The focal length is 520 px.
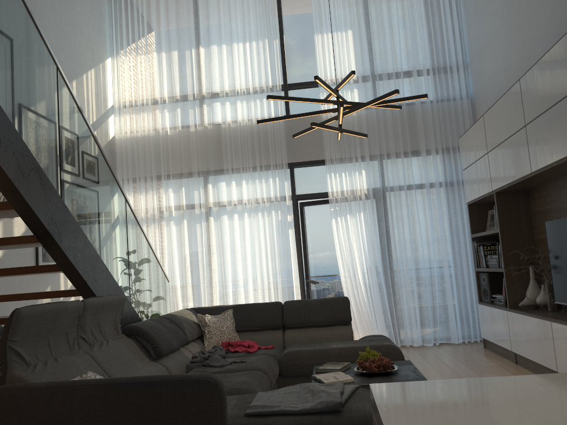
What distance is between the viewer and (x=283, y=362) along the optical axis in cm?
412

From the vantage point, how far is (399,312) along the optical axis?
648 cm

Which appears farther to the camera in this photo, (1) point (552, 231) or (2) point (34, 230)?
(1) point (552, 231)

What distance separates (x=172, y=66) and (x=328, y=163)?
2.54m

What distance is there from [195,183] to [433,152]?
3.09 meters

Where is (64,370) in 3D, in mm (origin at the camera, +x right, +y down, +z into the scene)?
(-1109, 804, 2602)

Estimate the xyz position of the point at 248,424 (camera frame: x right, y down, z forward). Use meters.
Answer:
(-0.16, 0.93, 2.25)

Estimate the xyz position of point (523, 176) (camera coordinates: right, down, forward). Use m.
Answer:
(2.03, -0.30, 4.37)

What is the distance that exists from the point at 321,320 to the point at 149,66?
4279mm

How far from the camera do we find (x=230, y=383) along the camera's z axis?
308cm

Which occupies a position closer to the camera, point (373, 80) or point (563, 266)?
point (563, 266)

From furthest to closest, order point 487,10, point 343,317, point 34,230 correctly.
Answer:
point 487,10
point 343,317
point 34,230

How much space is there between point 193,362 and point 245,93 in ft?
13.3

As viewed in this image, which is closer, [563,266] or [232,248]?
[563,266]

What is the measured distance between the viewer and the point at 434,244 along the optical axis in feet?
21.2

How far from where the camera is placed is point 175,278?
6782mm

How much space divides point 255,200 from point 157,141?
62.8 inches

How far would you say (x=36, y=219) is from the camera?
2863 millimetres

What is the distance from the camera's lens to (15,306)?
4538 mm

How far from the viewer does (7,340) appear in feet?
7.67

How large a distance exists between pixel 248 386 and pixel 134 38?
571 cm

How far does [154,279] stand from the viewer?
4792 millimetres

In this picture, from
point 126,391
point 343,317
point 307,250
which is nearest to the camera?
point 126,391
